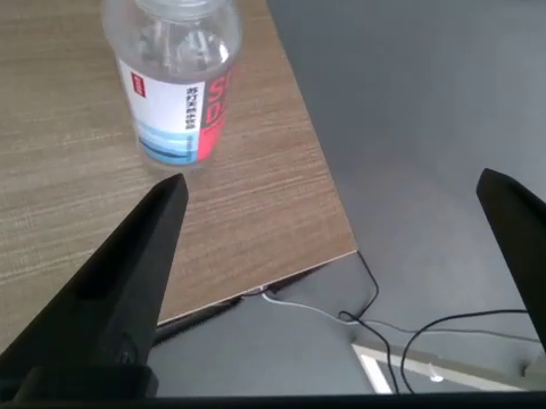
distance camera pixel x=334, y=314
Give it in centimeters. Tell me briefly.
I'd say 104.4 cm.

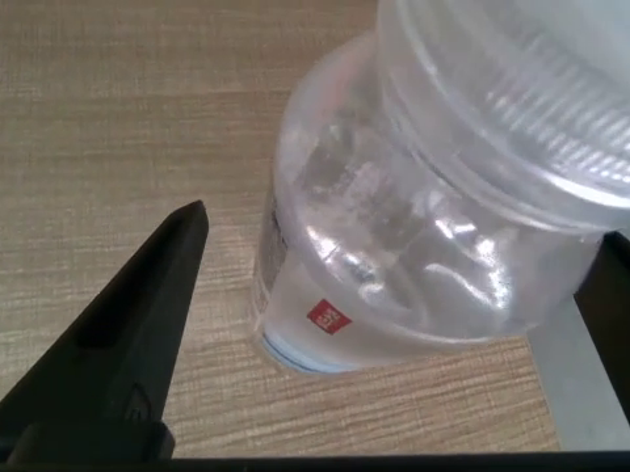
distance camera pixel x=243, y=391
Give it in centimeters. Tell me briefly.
I'd say 21.3 cm.

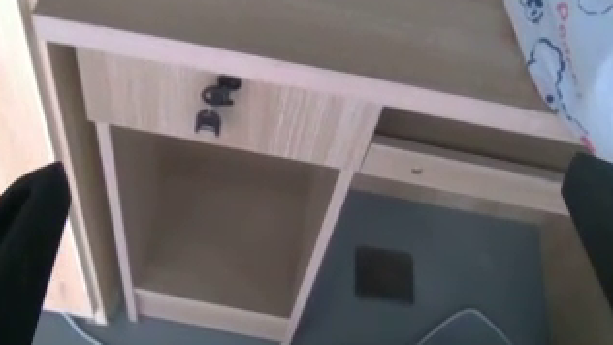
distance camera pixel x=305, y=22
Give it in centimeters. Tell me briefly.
I'd say 56.5 cm.

